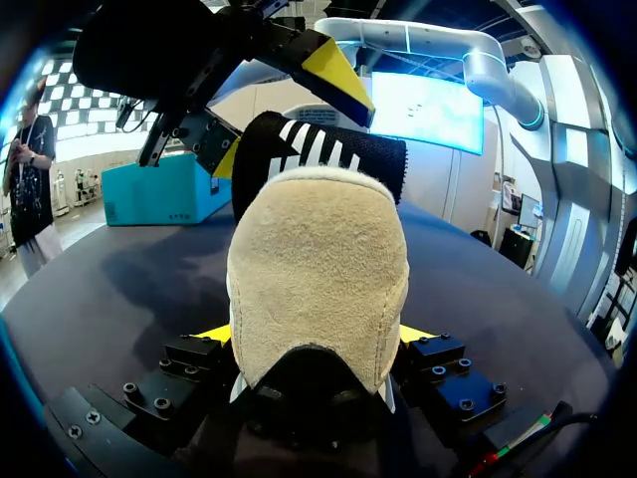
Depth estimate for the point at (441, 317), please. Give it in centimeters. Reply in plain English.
The camera sees the point at (441, 317) at a depth of 17.2 centimeters.
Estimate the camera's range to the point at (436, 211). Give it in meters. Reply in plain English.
The depth of the point at (436, 211) is 2.226 meters.
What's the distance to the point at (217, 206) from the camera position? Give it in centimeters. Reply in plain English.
The range from the camera to the point at (217, 206) is 46.7 centimeters.
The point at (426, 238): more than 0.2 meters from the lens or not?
yep
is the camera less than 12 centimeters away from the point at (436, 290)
nope
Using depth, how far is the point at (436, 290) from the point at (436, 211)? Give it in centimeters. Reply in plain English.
From the point at (436, 290) to the point at (436, 211) it is 243.6 centimeters.
